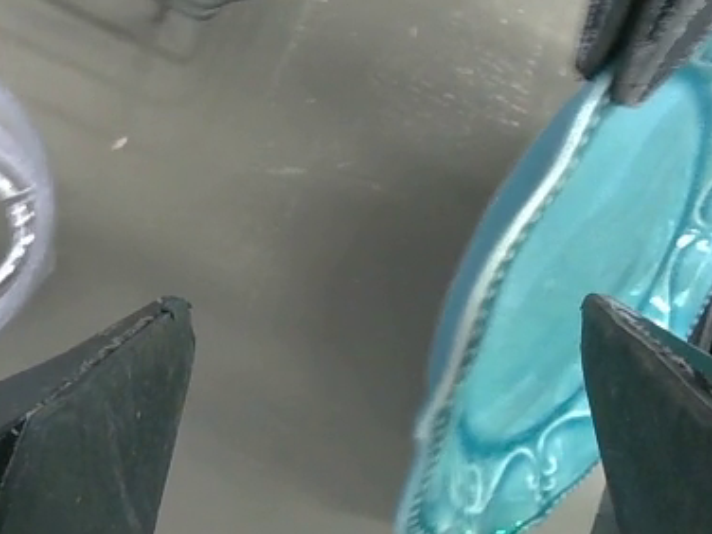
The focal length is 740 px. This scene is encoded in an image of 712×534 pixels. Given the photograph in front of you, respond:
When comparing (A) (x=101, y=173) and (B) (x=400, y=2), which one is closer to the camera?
(A) (x=101, y=173)

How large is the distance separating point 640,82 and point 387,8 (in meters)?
0.165

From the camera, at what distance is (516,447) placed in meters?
0.248

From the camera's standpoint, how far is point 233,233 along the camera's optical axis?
0.886 ft

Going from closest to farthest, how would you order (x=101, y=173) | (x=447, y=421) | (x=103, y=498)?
(x=103, y=498) < (x=447, y=421) < (x=101, y=173)

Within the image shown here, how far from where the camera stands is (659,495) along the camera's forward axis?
0.349ft

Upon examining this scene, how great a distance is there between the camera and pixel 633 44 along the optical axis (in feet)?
0.437

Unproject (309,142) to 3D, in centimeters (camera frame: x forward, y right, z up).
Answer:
(27.7, -1.7, 4.7)

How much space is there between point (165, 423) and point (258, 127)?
0.520 feet

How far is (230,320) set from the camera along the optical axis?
0.270 metres

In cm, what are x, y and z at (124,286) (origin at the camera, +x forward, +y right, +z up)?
(26.1, -8.1, -0.7)

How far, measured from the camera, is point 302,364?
10.87 inches

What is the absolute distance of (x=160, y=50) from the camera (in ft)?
0.866

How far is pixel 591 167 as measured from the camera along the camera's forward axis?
0.184 meters

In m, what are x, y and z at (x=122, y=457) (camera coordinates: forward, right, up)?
(0.114, -0.035, -0.029)

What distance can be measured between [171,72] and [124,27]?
23mm

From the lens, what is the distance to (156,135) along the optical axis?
10.38 inches

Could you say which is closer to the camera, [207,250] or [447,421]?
[447,421]

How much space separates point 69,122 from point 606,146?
0.590 ft

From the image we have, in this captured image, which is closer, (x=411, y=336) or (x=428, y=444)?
(x=428, y=444)

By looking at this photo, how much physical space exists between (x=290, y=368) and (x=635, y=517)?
0.561 ft

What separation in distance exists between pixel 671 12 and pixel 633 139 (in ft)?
0.250

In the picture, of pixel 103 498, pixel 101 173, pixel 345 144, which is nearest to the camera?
pixel 103 498
